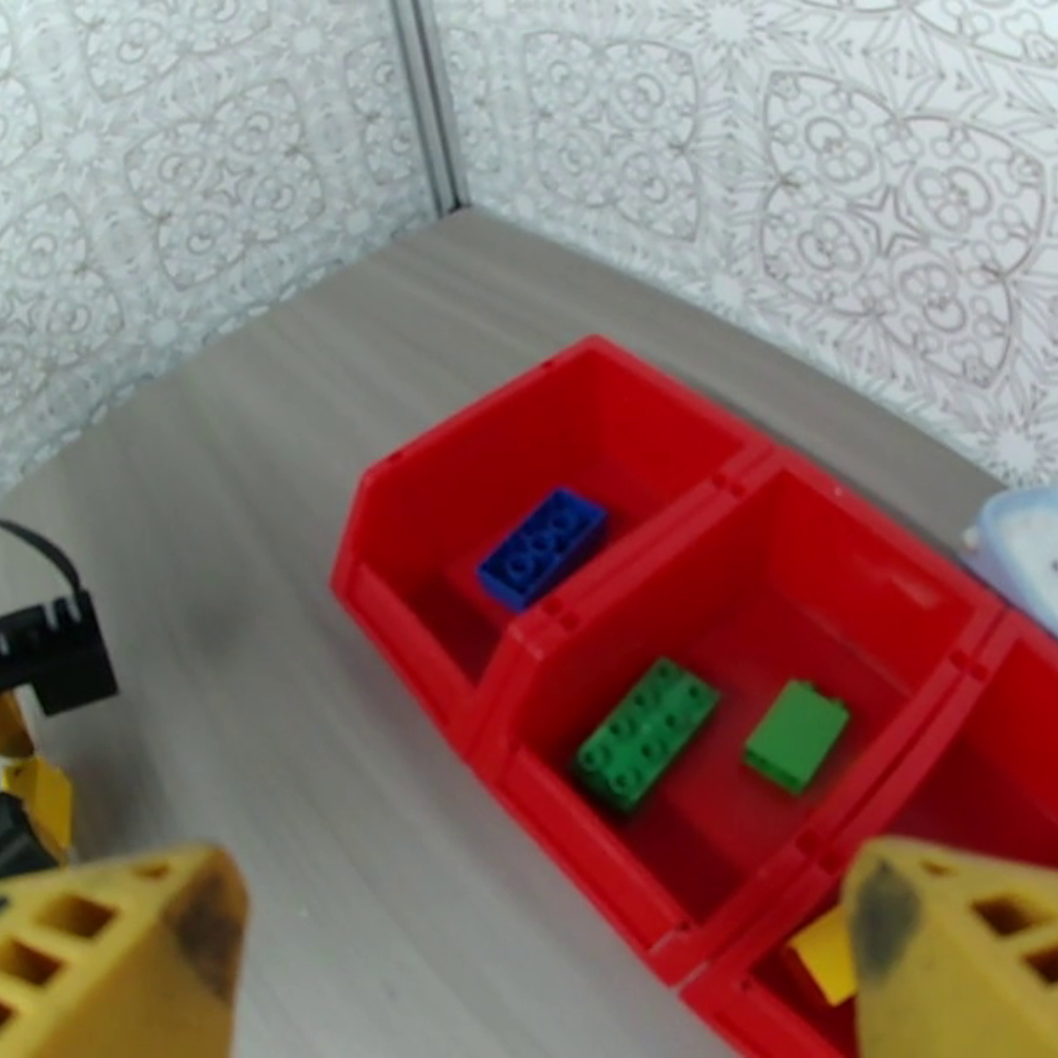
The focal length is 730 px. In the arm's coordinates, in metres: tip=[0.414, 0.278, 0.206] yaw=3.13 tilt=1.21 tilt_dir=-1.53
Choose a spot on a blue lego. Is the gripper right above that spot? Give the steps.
Blue lego: at (566, 526)
Where the gripper would land: (625, 998)
Error right in the image ~ -0.018 m
Error up in the image ~ 0.221 m
Image right, in the arm's axes = (cos(yaw), sin(yaw)) = (cos(3.13), sin(3.13)) = (-1.000, 0.012)
Image up, in the arm's axes = (-sin(yaw), cos(yaw)) = (-0.012, -1.000)
Move = error right * image right + error up * image up = -0.018 * (-1.000, 0.012) + 0.221 * (-0.012, -1.000) = (0.015, -0.221) m
New position = tip + move = (0.414, 0.278) + (0.015, -0.221) = (0.429, 0.057) m
Length of the move = sqrt(0.015**2 + (-0.221)**2) = 0.222 m
Lined up (within 0.02 m)? 0.222 >= 0.02, so no
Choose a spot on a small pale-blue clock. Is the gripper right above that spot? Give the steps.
Small pale-blue clock: at (1039, 545)
Where the gripper would land: (625, 998)
Error right in the image ~ 0.221 m
Error up in the image ~ 0.172 m
Image right, in the arm's axes = (cos(yaw), sin(yaw)) = (cos(3.13), sin(3.13)) = (-1.000, 0.012)
Image up, in the arm's axes = (-sin(yaw), cos(yaw)) = (-0.012, -1.000)
Move = error right * image right + error up * image up = 0.221 * (-1.000, 0.012) + 0.172 * (-0.012, -1.000) = (-0.223, -0.169) m
New position = tip + move = (0.414, 0.278) + (-0.223, -0.169) = (0.191, 0.109) m
Length of the move = sqrt((-0.223)**2 + (-0.169)**2) = 0.280 m
Lined up (within 0.02 m)? 0.280 >= 0.02, so no
